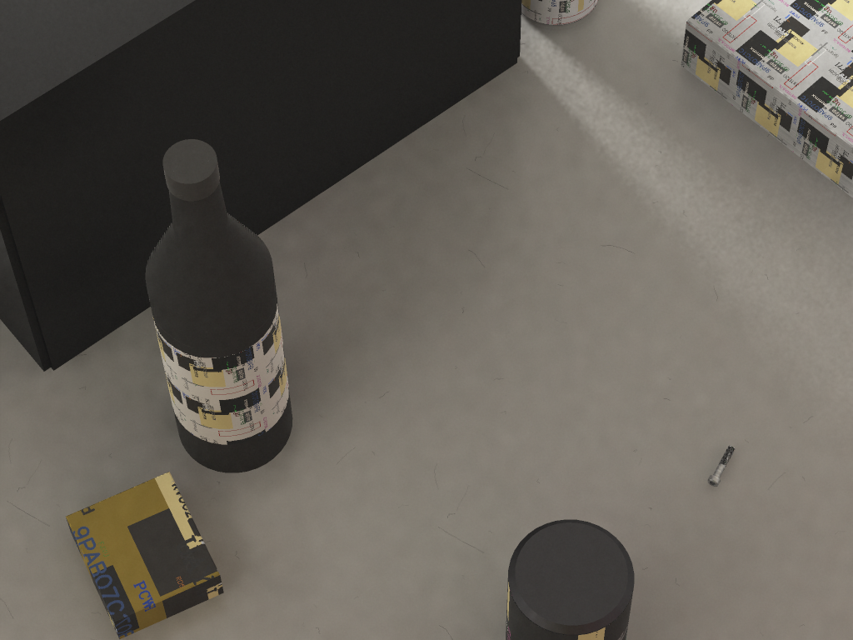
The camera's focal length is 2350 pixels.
Query: I need to know: is the box at (145, 555) over 0.6 m from the camera?
Result: Yes.
Query: Which of the bottle at (217, 322) or the spot at (685, 29) is the shorter distance from the camera?
Result: The bottle at (217, 322).
Query: How much distance lies between the can at (569, 584) and the bottle at (217, 322), point to point?
Result: 0.26 m.
Query: Any idea how far the spot at (753, 76) is from the box at (145, 555)?
Result: 0.54 m.
Query: From the camera, how far is the spot at (401, 98)?
Result: 1.63 m.
Query: Can you measure the bolt at (720, 467) to the spot at (379, 429)?
Result: 0.22 m.
Query: I'd like to know the distance between the spot at (834, 15) and the spot at (685, 29).
Result: 0.10 m.
Query: What's the range from the camera to the spot at (699, 427)?
Result: 1.55 m.
